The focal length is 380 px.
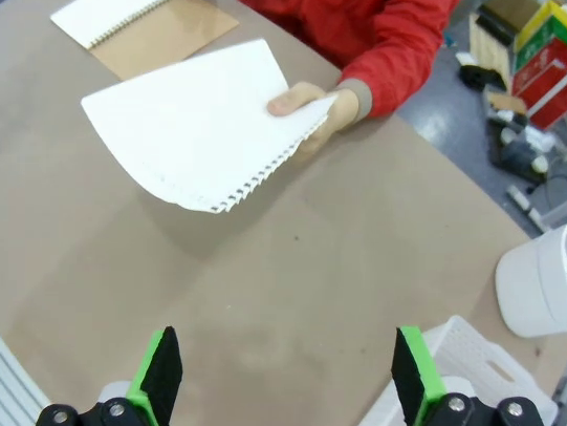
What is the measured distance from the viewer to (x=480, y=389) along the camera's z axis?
0.408 m

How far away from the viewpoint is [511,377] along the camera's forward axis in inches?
14.07

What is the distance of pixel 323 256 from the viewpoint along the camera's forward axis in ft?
1.461

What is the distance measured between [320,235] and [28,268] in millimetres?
360

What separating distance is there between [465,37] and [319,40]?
1941mm

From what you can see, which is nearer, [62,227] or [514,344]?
[62,227]

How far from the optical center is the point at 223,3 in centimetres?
58.1

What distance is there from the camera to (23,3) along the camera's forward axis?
0.539 m

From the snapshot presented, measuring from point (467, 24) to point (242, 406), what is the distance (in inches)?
102.33

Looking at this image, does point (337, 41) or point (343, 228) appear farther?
point (337, 41)

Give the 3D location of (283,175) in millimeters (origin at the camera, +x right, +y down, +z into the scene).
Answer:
(0, -47, 476)

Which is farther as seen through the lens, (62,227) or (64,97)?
(64,97)

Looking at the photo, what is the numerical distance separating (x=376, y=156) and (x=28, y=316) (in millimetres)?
490

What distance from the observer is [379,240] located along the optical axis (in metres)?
0.463

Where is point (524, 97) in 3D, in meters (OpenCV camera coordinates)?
(1.346, -0.669, 1.778)

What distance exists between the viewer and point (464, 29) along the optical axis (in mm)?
2076

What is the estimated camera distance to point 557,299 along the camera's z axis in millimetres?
348
